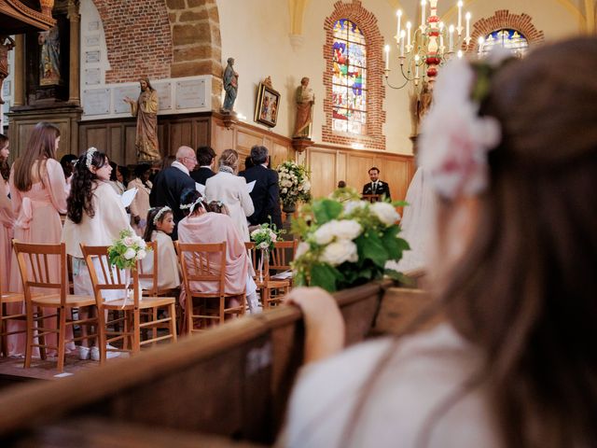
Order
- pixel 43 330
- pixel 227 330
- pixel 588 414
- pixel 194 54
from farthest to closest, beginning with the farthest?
pixel 194 54 > pixel 43 330 > pixel 227 330 > pixel 588 414

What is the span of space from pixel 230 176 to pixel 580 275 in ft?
22.1

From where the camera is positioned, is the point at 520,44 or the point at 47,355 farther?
the point at 520,44

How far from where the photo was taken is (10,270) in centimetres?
541

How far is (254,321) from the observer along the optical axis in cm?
136

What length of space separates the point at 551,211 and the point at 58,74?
1108cm

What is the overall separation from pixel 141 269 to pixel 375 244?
13.2ft

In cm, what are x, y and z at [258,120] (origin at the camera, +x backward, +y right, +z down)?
(-1080, -70, -183)

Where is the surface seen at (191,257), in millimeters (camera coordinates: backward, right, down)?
(-5527, -969, 301)

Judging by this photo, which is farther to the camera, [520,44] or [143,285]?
[520,44]

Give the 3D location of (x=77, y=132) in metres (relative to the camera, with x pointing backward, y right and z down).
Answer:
(-10.46, -3.79, -1.58)

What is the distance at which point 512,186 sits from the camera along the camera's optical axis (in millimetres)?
727

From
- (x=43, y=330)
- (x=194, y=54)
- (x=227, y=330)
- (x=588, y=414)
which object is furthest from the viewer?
(x=194, y=54)

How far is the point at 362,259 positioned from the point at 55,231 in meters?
4.00

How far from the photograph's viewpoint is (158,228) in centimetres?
596

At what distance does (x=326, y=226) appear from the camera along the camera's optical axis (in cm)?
210

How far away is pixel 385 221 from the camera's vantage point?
86.5 inches

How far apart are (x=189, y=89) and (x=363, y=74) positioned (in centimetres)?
606

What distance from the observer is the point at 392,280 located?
7.47ft

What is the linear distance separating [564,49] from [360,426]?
525mm

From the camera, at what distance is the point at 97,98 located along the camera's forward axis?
33.8ft

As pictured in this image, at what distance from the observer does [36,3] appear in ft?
17.5

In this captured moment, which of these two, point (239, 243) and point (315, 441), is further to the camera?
point (239, 243)
